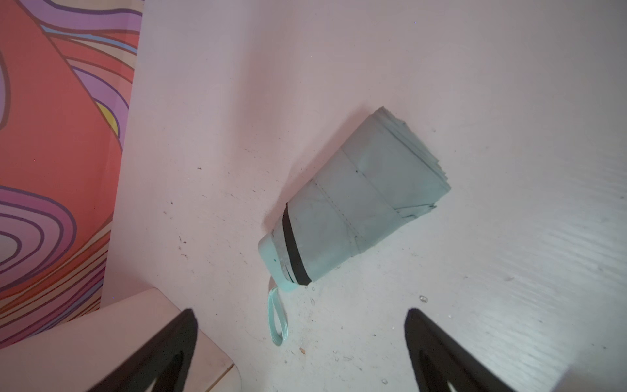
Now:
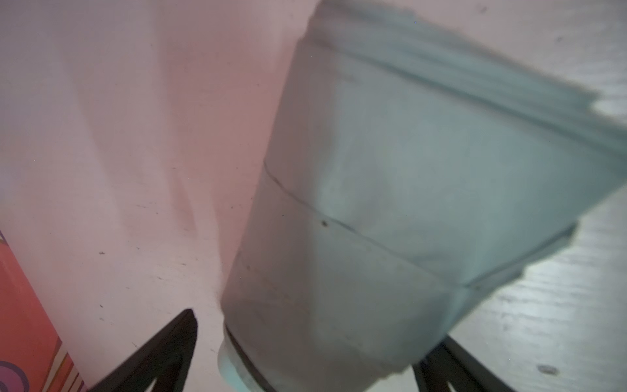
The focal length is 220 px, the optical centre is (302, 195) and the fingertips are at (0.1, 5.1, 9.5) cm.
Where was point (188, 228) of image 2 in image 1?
[269, 171]
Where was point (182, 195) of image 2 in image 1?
[276, 152]
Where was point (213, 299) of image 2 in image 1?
[261, 217]
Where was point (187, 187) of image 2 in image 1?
[281, 150]
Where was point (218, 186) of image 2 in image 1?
[299, 155]
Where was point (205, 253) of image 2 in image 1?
[272, 188]
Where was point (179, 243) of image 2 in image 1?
[258, 178]
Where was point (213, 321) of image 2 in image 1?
[254, 233]
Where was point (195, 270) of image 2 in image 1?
[259, 197]
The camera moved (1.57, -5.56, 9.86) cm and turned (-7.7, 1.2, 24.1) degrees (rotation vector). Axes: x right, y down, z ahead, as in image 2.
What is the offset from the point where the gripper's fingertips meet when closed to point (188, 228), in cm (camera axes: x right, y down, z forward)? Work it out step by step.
In image 1: (269, 171)
Lens distortion: small, but non-square pixels can throw off triangulation
Depth ≈ 13.4 cm
Right of the camera = (x - centre x) * depth / focal length = (188 - 302) * 13.4 / 220 = -6.9 cm
Down from the camera = (y - centre y) * depth / focal length = (228 - 195) * 13.4 / 220 = 2.0 cm
From the fingertips = (right, down, depth) - fingertips = (-6.9, 2.0, 13.4) - (0.1, 5.1, 9.5) = (-7.0, -3.1, 3.9) cm
If I closed now, would that point be between the fingertips? no
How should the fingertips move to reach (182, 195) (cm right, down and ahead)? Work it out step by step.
In image 1: (276, 152)
Lens distortion: small
Corrected for the turn = (276, 152) rotated by (7.7, -1.2, -24.1) degrees = (248, 137)
Shift in x = 248 - 182 = 66 px
Pixels from centre = 248 - 302 = -54 px
Depth = (focal length * move right - pixels from centre * move ahead) / shift = (220 * 1.57 - (-54) * 9.86) / 66 = (345.4 - (-532.44)) / 66 = 877.84 / 66 = 13.3 cm
Right of the camera = (x - centre x) * depth / focal length = (182 - 302) * 13.3 / 220 = -7.3 cm
Down from the camera = (y - centre y) * depth / focal length = (195 - 195) * 13.3 / 220 = 0.0 cm
From the fingertips = (right, down, depth) - fingertips = (-7.3, 0.0, 13.3) - (0.1, 5.1, 9.5) = (-7.4, -5.1, 3.8) cm
If I closed now, would that point be between the fingertips? no
